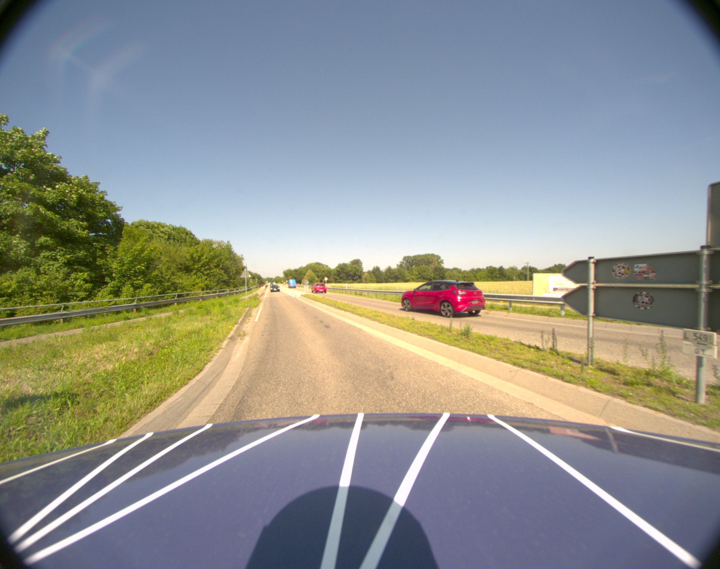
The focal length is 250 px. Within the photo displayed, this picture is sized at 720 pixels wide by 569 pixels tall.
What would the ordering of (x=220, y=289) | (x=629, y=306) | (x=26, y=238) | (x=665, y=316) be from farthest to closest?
(x=220, y=289)
(x=26, y=238)
(x=629, y=306)
(x=665, y=316)

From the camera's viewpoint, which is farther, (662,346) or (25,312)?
(25,312)

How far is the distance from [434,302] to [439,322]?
3.57 ft

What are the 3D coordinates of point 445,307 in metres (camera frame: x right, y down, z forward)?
(3.40, 0.83, 10.25)

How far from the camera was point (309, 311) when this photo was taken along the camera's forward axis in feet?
47.5

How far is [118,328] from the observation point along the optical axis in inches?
422

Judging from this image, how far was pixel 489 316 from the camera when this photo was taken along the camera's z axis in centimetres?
923

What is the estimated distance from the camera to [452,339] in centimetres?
626

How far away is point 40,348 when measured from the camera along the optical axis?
758cm

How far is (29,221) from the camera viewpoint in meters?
13.7

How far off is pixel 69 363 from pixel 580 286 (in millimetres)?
9725

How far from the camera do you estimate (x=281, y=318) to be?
1232 centimetres

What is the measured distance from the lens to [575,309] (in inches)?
151

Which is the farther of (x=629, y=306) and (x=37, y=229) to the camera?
(x=37, y=229)

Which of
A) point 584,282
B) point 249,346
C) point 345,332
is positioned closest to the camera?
point 584,282

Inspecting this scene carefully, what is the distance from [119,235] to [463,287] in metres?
25.6

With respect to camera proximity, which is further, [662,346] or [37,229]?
[37,229]

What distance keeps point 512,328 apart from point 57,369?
11256 mm

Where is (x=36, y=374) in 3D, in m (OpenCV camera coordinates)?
(-5.41, 1.44, 4.21)

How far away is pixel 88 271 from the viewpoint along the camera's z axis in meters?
15.8

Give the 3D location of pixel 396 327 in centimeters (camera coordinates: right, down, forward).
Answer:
(112, 129, 801)

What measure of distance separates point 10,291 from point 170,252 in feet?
51.4

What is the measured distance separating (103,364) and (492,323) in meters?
10.9
